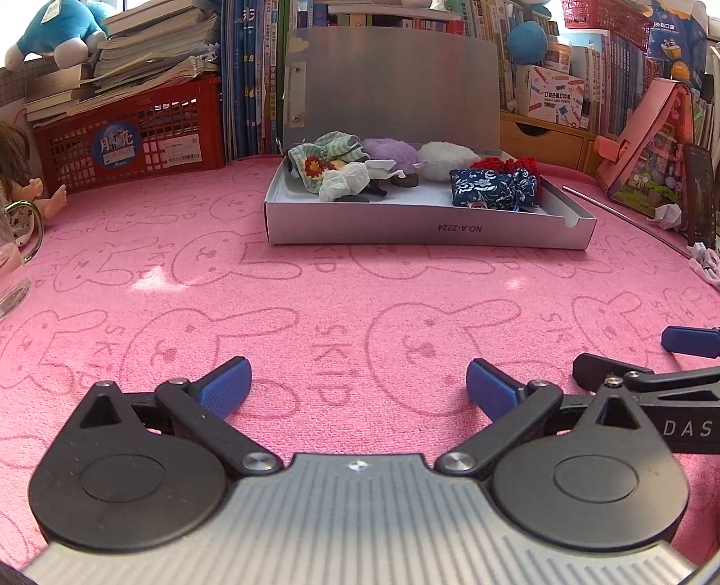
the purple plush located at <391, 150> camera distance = 34 centimetres.
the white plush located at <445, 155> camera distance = 37 centimetres.
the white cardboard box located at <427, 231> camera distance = 25 centimetres.
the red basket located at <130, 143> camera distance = 40 centimetres.
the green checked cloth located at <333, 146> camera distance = 33 centimetres.
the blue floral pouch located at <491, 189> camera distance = 30 centimetres.
